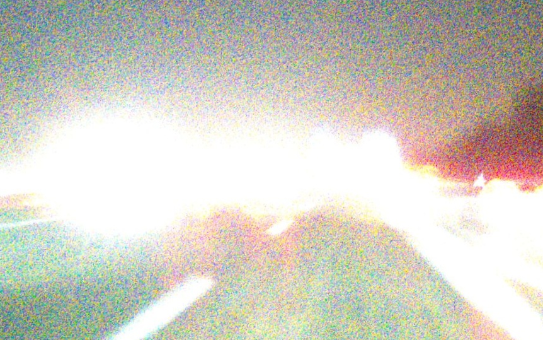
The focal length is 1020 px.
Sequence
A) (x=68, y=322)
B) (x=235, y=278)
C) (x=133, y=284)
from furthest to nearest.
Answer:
1. (x=235, y=278)
2. (x=133, y=284)
3. (x=68, y=322)

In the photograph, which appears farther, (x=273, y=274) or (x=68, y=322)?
(x=273, y=274)

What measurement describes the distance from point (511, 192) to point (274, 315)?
1406 centimetres

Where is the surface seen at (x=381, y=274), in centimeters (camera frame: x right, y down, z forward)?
(158, 144, 1457)

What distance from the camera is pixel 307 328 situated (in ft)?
32.1

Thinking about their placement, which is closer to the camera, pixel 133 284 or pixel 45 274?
pixel 133 284

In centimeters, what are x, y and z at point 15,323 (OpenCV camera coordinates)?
(-248, 143, 1025)

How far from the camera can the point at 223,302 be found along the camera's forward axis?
11665 mm

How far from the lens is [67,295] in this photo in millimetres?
12495

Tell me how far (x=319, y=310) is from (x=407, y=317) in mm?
1028

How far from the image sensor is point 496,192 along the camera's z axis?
2406cm

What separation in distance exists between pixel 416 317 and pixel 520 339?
1.45 m

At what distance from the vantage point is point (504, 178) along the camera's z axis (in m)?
23.9

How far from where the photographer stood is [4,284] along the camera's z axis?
13.4 metres

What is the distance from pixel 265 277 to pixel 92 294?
107 inches

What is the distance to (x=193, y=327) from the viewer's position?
32.3 ft

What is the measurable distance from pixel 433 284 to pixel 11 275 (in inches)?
228

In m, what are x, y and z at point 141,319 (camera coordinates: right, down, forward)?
(-1.25, 1.38, 10.07)

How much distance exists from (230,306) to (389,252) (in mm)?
7910

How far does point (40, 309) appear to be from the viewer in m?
11.1

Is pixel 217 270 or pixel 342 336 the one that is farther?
pixel 217 270

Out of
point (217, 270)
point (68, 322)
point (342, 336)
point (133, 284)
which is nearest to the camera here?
point (342, 336)

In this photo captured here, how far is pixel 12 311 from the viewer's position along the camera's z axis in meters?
11.1
